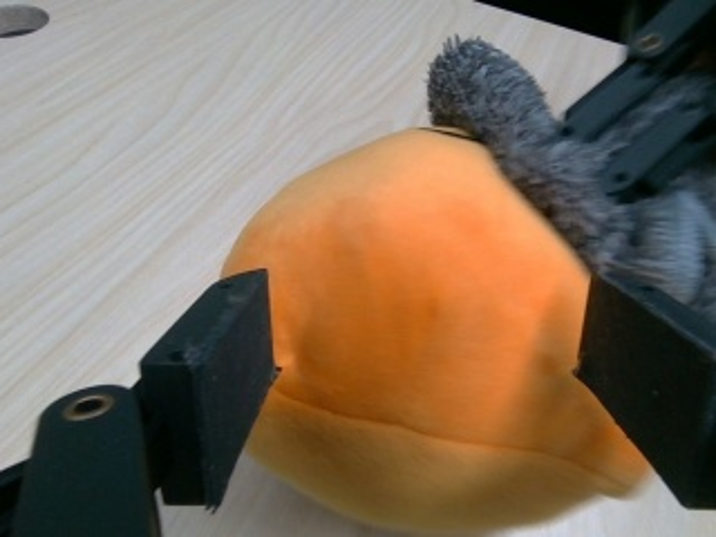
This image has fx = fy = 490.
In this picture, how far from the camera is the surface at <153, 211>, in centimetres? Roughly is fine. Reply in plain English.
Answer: The camera sees the surface at <153, 211> at a depth of 25 centimetres.
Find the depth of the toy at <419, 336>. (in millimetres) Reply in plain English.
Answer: The toy at <419, 336> lies at roughly 112 millimetres from the camera.
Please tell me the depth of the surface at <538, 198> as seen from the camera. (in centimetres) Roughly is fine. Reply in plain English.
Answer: The surface at <538, 198> appears at a camera distance of 13 centimetres.
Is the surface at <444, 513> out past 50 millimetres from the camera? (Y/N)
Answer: Y
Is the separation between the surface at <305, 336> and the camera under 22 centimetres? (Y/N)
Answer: Y
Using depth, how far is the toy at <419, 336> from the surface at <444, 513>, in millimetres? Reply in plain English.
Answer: The distance of the toy at <419, 336> from the surface at <444, 513> is about 45 millimetres.
